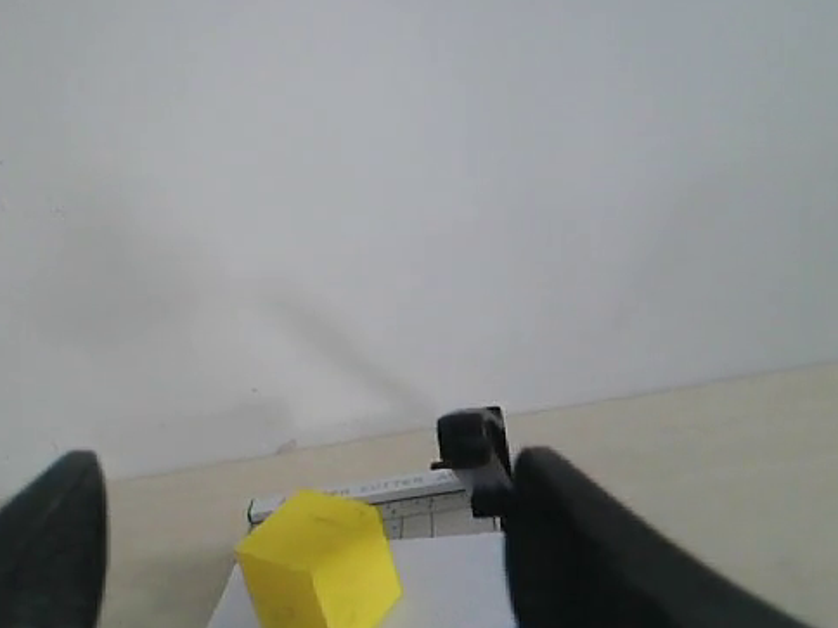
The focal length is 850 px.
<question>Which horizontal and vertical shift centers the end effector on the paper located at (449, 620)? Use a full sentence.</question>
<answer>To center the paper on the tool axis, the gripper moves 0.081m right and 0.272m down.</answer>
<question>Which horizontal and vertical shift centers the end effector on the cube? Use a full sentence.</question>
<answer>To center the cube on the tool axis, the gripper moves 0.008m right and 0.231m down.</answer>
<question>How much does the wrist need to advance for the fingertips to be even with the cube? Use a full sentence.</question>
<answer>Only counting the approach direction, the cube is forward of the fingertip plane by 0.268m.</answer>
